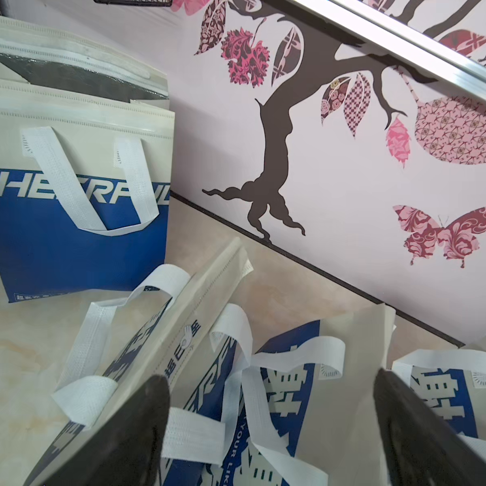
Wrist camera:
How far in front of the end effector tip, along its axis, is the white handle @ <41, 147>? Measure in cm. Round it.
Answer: 21
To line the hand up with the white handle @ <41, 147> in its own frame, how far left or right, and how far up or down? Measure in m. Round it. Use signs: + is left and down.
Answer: (0.23, -0.04)
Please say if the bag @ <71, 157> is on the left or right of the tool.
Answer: left
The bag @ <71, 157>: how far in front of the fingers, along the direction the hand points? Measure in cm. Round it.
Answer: 22
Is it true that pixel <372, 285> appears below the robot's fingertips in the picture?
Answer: no
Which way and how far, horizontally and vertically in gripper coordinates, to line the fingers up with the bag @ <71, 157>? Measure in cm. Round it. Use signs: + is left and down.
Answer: (21, -3)
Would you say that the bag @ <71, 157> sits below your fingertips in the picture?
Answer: no
